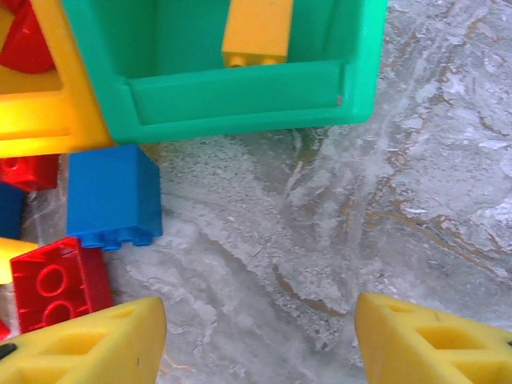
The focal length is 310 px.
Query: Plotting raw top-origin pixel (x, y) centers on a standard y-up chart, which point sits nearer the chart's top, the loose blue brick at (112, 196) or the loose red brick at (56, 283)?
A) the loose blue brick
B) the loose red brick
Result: B)
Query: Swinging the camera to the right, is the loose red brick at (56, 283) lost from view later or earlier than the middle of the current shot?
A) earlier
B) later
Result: A)
